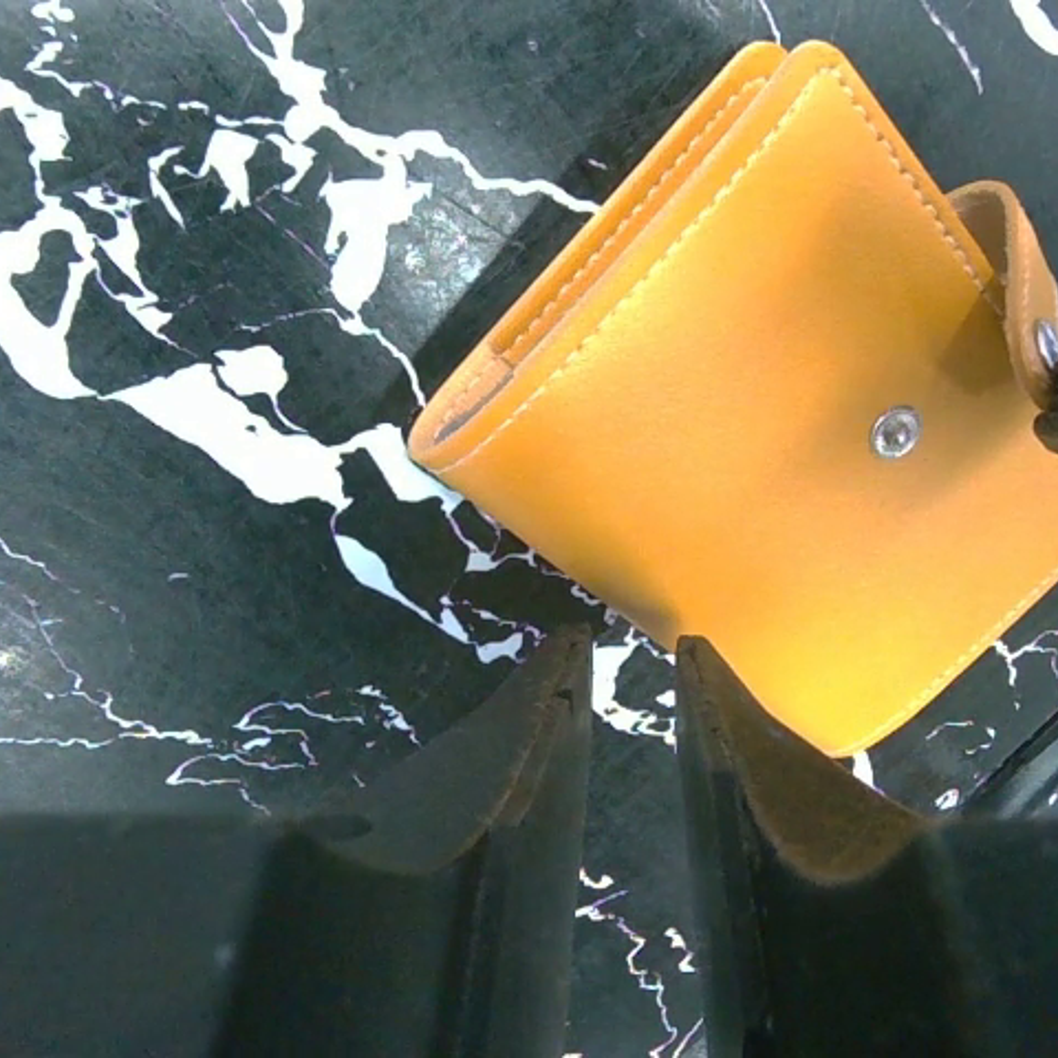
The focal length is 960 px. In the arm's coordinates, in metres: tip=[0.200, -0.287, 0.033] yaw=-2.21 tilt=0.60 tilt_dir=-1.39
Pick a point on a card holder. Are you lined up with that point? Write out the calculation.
Card holder: at (732, 417)
Going straight down, the gripper lands at: (625, 649)
Error right in the picture ≈ 0.013 m
Error up in the picture ≈ 0.038 m
Picture right, in the arm's axes = (cos(yaw), sin(yaw)) = (cos(-2.21), sin(-2.21)) = (-0.597, -0.803)
Picture up, in the arm's axes = (-sin(yaw), cos(yaw)) = (0.803, -0.597)
Move = error right × picture right + error up × picture up = 0.013 × (-0.597, -0.803) + 0.038 × (0.803, -0.597) = (0.023, -0.033) m
New position = tip + move = (0.200, -0.287) + (0.023, -0.033) = (0.223, -0.320) m
Distance to move = √(0.023² + (-0.033)²) = 0.040 m
Lined up (within 0.02 m)? 0.040 ≥ 0.02, so no
